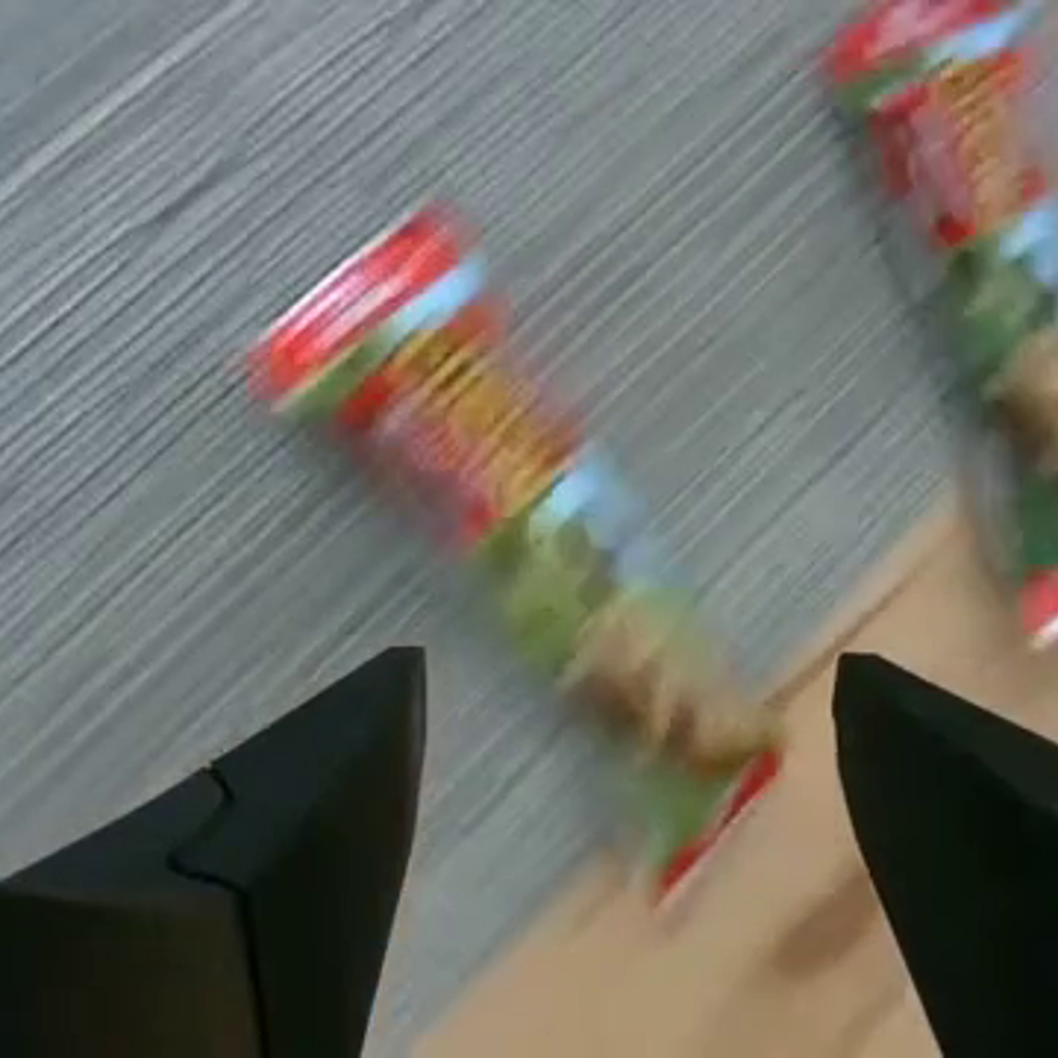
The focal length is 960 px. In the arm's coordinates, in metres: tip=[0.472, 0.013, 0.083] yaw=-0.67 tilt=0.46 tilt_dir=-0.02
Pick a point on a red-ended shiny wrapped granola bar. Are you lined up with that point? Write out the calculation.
Red-ended shiny wrapped granola bar: at (509, 545)
Going straight down, the gripper lands at: (503, 631)
Error right in the picture: about 0.000 m
Error up in the picture: about 0.015 m
Picture right, in the arm's axes = (cos(yaw), sin(yaw)) = (cos(-0.67), sin(-0.67)) = (0.784, -0.621)
Picture up, in the arm's axes = (-sin(yaw), cos(yaw)) = (0.621, 0.784)
Move = error right * picture right + error up * picture up = 0.000 * (0.784, -0.621) + 0.015 * (0.621, 0.784) = (0.009, 0.012) m
Target = tip + move = (0.472, 0.013) + (0.009, 0.012) = (0.481, 0.025) m
Distance to move = sqrt(0.009^2 + 0.012^2) = 0.015 m
Lined up (within 0.02 m)? 0.015 < 0.02, so yes
